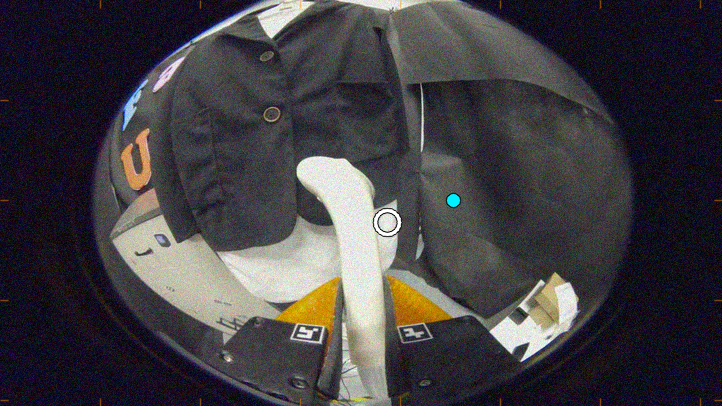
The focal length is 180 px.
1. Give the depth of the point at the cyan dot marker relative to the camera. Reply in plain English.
Seen from the camera, the point at the cyan dot marker lies at a depth of 79.4 cm.
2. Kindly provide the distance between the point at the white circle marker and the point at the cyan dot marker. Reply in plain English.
The estimated distance from the point at the cyan dot marker to the point at the white circle marker is 59.2 cm.
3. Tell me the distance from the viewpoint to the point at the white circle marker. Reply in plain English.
From the lens, the point at the white circle marker is about 33.9 cm away.
